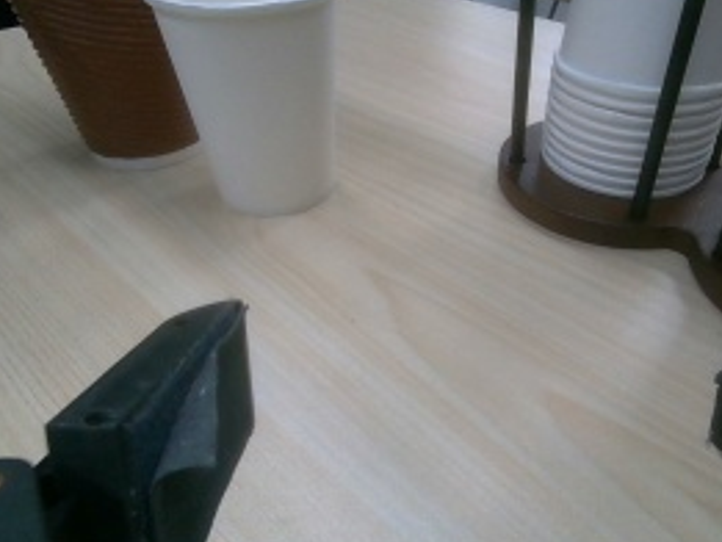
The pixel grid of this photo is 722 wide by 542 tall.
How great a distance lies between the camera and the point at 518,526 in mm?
149

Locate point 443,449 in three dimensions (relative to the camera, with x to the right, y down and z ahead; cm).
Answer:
(2.4, 5.1, 17.0)

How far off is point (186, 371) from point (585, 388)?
0.471 feet

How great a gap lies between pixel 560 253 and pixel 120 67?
0.683ft

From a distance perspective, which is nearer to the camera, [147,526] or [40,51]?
[147,526]

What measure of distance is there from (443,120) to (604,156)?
12.3 cm

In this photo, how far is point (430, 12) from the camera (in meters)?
0.52

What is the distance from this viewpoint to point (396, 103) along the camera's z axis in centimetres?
36.5

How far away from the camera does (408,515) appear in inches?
6.09

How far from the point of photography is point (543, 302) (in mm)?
216

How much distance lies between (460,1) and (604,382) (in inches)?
17.93

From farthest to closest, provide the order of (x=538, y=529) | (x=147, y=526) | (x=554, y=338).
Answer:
(x=554, y=338) > (x=538, y=529) > (x=147, y=526)

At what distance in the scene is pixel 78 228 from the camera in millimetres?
274

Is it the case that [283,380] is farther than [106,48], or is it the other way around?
[106,48]

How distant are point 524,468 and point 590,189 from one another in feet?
0.45

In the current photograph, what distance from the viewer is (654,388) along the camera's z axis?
0.18 metres

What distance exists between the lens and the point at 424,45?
44.9cm

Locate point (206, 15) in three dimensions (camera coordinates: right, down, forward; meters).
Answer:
(-0.052, -0.087, 0.215)

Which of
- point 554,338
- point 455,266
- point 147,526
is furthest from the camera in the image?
point 455,266

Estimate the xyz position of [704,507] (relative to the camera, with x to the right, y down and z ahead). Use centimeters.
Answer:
(9.1, 6.3, 14.8)

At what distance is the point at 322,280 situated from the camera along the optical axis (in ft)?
0.77

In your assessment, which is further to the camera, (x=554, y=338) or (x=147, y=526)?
(x=554, y=338)

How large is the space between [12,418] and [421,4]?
47.6 cm
